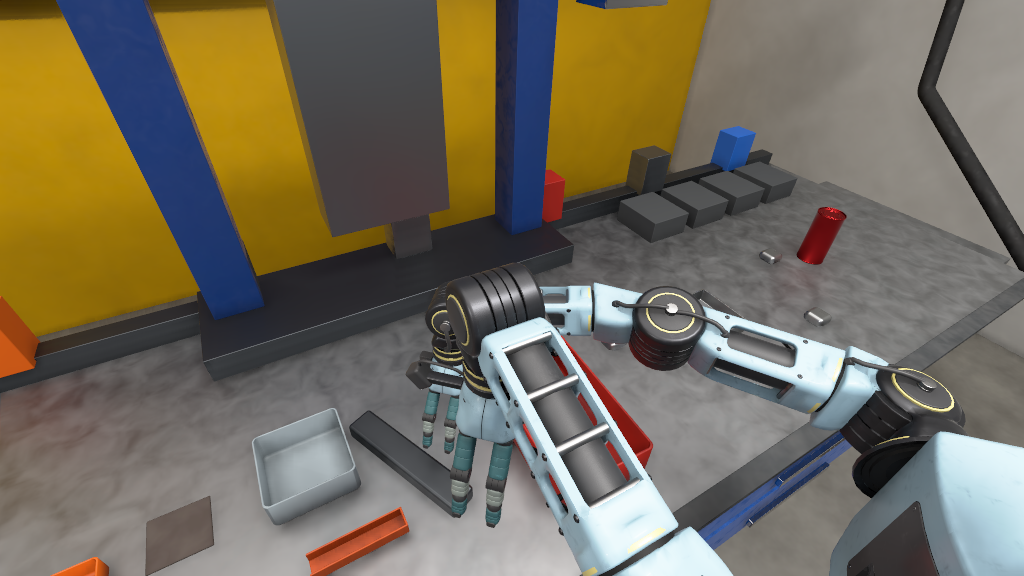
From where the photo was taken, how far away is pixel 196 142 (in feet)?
2.683

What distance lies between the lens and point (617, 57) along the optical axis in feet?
10.279

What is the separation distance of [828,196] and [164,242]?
298.4cm

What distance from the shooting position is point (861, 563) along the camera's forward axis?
1.601ft

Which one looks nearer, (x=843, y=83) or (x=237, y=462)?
(x=237, y=462)

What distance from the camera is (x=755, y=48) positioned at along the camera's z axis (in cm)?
309.4

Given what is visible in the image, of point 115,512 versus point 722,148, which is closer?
point 115,512

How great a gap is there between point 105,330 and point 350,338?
499mm

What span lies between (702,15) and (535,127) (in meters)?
2.921

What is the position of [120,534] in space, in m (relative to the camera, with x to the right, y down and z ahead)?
(-0.612, 0.385, 0.734)

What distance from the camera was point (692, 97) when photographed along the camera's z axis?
3624mm

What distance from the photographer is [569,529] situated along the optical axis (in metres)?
0.306

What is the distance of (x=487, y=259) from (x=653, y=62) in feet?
9.150

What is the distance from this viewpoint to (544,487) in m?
0.332

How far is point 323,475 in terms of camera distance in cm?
80.6

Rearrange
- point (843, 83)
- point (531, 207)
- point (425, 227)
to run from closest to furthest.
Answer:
point (425, 227)
point (531, 207)
point (843, 83)

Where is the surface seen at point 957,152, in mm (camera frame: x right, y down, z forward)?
(1643, -500, 1732)

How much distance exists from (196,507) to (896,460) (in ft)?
3.196

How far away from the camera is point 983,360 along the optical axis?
2362 mm

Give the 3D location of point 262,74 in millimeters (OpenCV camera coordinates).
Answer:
(-1162, -994, 2187)

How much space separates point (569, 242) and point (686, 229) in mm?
454

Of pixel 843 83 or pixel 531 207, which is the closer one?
pixel 531 207

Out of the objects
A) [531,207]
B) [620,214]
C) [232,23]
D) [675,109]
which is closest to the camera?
[531,207]
